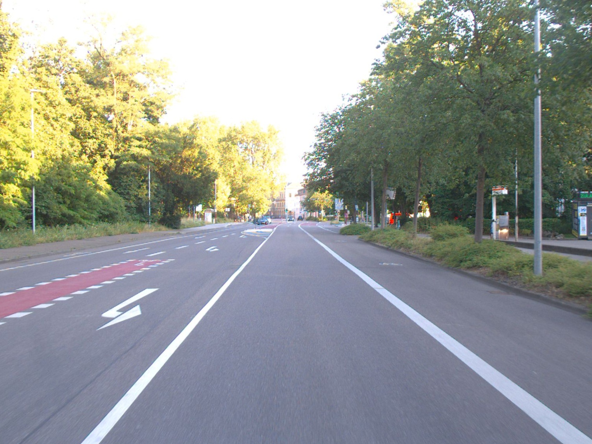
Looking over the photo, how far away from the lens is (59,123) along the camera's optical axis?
4747cm

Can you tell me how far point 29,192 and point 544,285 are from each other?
30.9 metres

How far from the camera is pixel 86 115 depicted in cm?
6031

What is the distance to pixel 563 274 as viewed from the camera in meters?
13.1

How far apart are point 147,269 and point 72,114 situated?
43.5 metres

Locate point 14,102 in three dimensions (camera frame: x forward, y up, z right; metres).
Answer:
(33.10, 5.93, -14.62)

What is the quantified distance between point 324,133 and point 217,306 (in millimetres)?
51424

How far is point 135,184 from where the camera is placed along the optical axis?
63.5m

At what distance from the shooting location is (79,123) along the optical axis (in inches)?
2375

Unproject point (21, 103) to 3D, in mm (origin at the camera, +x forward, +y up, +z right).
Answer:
(33590, 5933, -14482)

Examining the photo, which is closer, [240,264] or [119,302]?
[119,302]

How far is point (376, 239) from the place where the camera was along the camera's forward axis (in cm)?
3762

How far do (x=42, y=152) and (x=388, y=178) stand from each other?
890 inches

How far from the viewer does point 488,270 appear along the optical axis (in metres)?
17.1

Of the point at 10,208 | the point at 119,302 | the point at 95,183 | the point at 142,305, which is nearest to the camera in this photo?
the point at 142,305

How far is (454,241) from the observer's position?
2307 cm

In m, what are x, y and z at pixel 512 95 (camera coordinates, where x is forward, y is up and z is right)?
(17.09, 3.26, 5.84)

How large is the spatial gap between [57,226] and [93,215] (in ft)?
8.96

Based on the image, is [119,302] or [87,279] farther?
[87,279]

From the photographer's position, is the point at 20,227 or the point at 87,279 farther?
the point at 20,227

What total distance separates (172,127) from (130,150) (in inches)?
201

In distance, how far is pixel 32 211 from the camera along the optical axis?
41.1m

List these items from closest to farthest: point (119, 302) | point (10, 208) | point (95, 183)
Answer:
point (119, 302) → point (10, 208) → point (95, 183)
